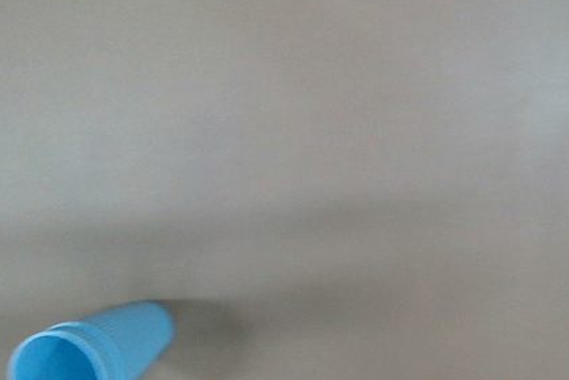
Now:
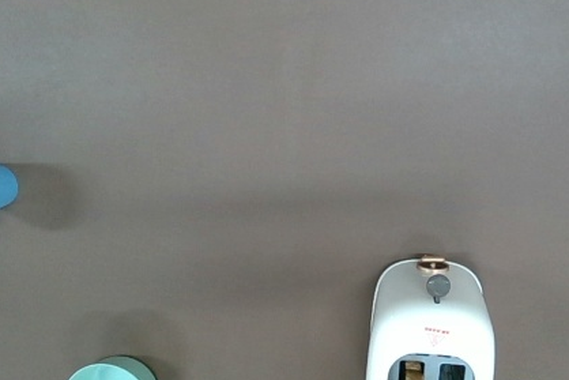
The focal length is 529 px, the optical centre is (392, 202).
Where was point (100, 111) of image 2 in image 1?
[276, 229]
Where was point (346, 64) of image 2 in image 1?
out of view
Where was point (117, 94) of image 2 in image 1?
[300, 208]
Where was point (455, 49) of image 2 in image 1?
out of view
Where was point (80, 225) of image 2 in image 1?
[249, 374]
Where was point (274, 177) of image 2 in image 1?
[508, 307]
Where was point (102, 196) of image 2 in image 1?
[278, 338]
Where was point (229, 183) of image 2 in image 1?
[447, 316]
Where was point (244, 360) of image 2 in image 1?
out of view
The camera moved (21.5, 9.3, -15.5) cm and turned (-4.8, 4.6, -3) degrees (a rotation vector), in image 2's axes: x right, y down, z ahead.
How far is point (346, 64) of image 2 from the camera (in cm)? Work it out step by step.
Same point in image 1: out of view, so can't triangulate
Depth by eye ≈ 63.7 cm
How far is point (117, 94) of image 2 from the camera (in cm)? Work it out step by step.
Same point in image 1: (300, 208)
Lens distortion: small
Corrected for the turn = (300, 208) rotated by (4.8, -4.6, 3) degrees = (256, 157)
Parallax in x = 256 − 117 = 139 px
Pixels from centre = 256 − 392 = -136 px
Depth = (focal length × move right − pixels from centre × move ahead) ÷ parallax = (529 × 21.5 − (-136) × (-15.5)) ÷ 139 = (11373.5 − 2108) ÷ 139 = 9265.5 ÷ 139 = 66.7 cm
